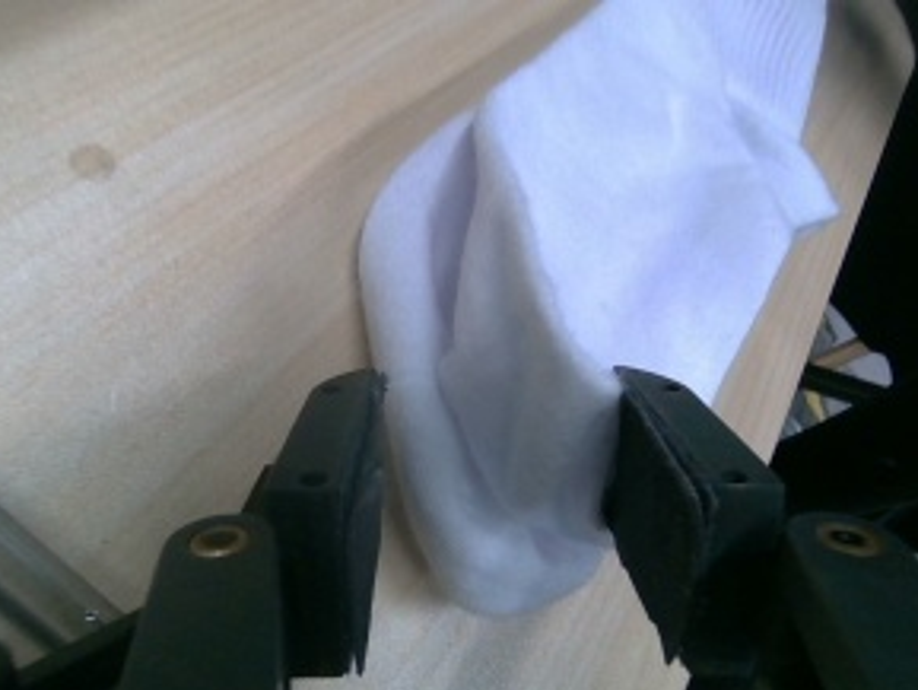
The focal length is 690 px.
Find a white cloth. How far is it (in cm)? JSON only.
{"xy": [586, 224], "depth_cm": 14.8}
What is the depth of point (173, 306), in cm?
10.6
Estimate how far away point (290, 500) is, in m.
0.07
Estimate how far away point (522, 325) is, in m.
0.10
